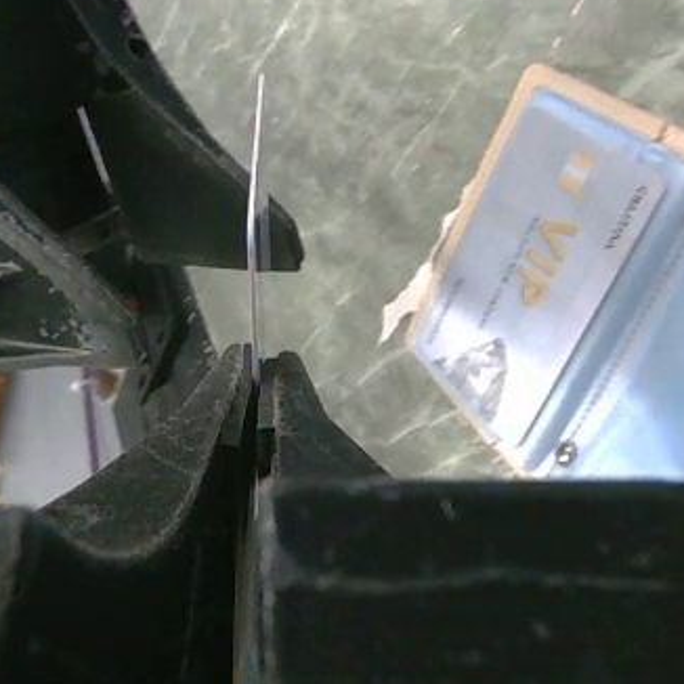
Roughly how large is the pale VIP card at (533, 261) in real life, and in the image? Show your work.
Physical size ≈ 8.5 cm
Endpoints: (458, 399), (596, 147)
Apparent size = √((596 − 458)² + (399 − 147)²) = 287 px
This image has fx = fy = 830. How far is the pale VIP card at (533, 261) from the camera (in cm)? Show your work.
Depth = focal length × physical size / apparent size = 830 × 8.5 / 287 = 24.6 cm
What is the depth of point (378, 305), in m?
0.32
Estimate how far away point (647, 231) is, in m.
0.21
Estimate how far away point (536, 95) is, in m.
0.24
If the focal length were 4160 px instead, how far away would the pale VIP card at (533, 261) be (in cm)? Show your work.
Depth = focal length × physical size / apparent size = 4160 × 8.5 / 287 = 123.2 cm
